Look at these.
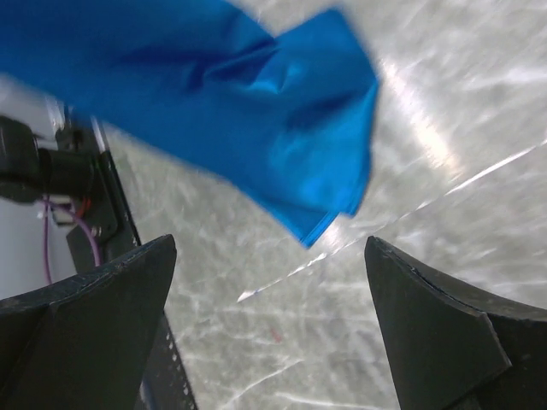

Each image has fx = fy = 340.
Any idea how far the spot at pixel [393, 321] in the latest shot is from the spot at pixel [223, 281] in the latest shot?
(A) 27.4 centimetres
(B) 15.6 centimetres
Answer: A
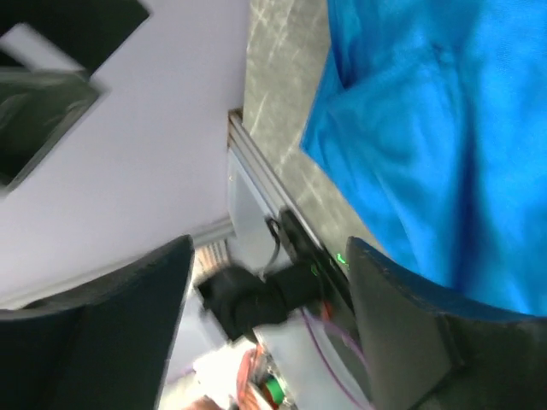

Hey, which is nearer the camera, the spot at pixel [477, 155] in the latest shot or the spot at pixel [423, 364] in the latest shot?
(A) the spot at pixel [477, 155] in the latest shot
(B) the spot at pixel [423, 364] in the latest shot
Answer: B
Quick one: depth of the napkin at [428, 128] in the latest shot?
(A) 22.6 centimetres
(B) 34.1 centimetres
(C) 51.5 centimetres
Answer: A
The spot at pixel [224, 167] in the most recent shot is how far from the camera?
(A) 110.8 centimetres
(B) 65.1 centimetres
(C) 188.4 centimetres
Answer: B
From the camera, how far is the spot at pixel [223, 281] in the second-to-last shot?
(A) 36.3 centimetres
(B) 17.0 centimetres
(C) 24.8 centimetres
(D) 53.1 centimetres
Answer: A
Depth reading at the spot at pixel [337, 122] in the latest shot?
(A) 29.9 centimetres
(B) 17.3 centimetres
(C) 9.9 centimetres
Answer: A
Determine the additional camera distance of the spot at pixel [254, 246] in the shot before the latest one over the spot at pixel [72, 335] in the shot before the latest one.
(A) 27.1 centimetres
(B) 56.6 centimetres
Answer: A
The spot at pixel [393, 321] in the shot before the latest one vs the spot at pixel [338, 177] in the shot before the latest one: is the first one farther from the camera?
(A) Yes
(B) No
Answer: B
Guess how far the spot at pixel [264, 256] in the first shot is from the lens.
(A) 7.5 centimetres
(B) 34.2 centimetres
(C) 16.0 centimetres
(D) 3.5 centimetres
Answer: B
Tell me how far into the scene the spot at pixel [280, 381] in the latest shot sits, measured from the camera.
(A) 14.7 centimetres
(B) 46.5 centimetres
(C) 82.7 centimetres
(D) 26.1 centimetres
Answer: C
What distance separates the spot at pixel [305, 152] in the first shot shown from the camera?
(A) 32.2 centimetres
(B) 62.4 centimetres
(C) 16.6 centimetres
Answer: A
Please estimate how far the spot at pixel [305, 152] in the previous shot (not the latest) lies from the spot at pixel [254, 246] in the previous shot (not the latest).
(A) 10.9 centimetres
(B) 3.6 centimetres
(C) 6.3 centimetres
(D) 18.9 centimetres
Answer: A
